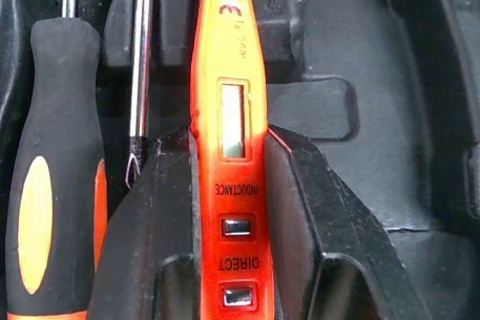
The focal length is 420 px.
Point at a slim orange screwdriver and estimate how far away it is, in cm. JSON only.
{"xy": [227, 118], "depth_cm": 9.2}
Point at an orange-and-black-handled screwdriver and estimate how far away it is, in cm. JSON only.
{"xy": [57, 212], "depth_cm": 9.5}
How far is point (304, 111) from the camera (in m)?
0.122
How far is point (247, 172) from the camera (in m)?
0.090
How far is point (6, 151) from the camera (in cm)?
10.5
